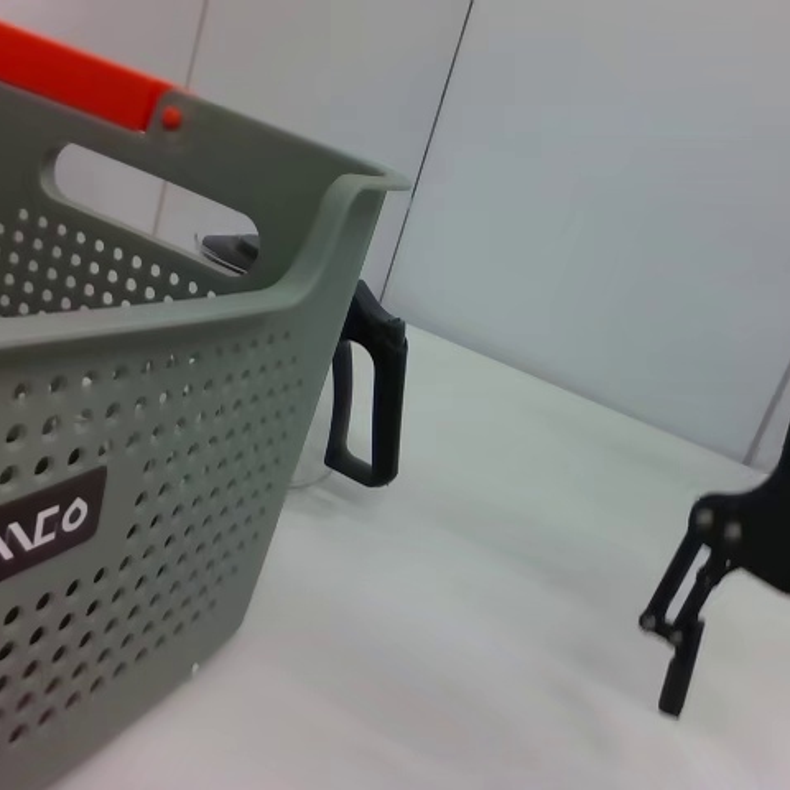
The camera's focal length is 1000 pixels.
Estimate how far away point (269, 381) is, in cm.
32.2
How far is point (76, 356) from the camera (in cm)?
22.6
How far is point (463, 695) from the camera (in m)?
0.421
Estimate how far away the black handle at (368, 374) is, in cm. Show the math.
True size ≈ 10.1 cm
Edges: (359, 482), (375, 298)
Size in pixels = sqrt((375 - 359)^2 + (482 - 298)^2) = 185 px
Depth = focal length * true size / size in pixels = 1000 * 10.1 / 185 = 54.6 cm
